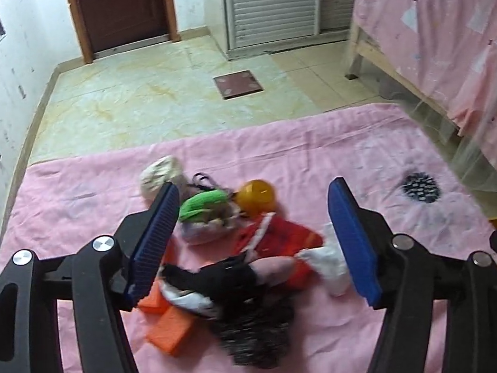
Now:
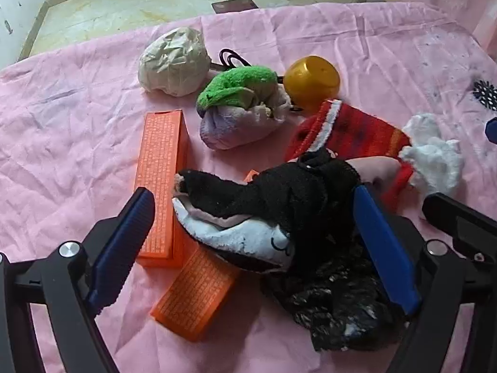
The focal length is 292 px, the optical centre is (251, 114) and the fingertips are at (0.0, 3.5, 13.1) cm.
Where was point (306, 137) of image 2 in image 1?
[245, 239]
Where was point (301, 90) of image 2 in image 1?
[247, 204]
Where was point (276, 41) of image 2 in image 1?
[239, 160]
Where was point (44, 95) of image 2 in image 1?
[72, 194]
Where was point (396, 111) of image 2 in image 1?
[323, 213]
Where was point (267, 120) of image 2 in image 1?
[220, 228]
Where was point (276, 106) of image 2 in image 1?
[227, 217]
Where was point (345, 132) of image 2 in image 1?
[273, 235]
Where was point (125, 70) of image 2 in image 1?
[130, 181]
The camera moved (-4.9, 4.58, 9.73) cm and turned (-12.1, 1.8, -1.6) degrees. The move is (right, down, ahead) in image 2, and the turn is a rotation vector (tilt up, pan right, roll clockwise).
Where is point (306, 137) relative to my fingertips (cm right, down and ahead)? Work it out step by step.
Same point in image 1: (245, 239)
Lens distortion: small
Without the rotation = (245, 239) rotated by (12.1, -1.8, 1.6) degrees = (234, 171)
Parallax in x = 234 - 306 = -72 px
Pixels from centre = 234 - 251 = -17 px
Depth = (focal length × move right - pixels from centre × move ahead) / parallax = (292 × (-4.9) - (-17) × 9.73) / (-72) = (-1430.8 - (-165.41)) / (-72) = -1265.39 / (-72) = 17.6 cm
Right of the camera = (x - centre x) × depth / focal length = (306 - 251) × 17.6 / 292 = 3.3 cm
Down from the camera = (y - centre y) × depth / focal length = (137 - 114) × 17.6 / 292 = 1.4 cm
Offset = (right, down, depth) - fingertips = (3.3, 1.4, 17.6) - (0.0, 3.5, 13.1) = (3.3, -2.1, 4.5) cm
Between the fingers? no
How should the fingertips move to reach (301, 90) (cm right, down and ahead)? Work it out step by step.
Same point in image 1: (247, 204)
Lens distortion: small
Without the rotation = (247, 204) rotated by (12.1, -1.8, 1.6) degrees = (237, 139)
Parallax in x = 237 - 301 = -64 px
Pixels from centre = 237 - 251 = -14 px
Depth = (focal length × move right - pixels from centre × move ahead) / parallax = (292 × (-4.9) - (-14) × 9.73) / (-64) = (-1430.8 - (-136.22)) / (-64) = -1294.58 / (-64) = 20.2 cm
Right of the camera = (x - centre x) × depth / focal length = (301 - 251) × 20.2 / 292 = 3.5 cm
Down from the camera = (y - centre y) × depth / focal length = (90 - 114) × 20.2 / 292 = -1.7 cm
Offset = (right, down, depth) - fingertips = (3.5, -1.7, 20.2) - (0.0, 3.5, 13.1) = (3.5, -5.2, 7.1) cm
Between the fingers? no
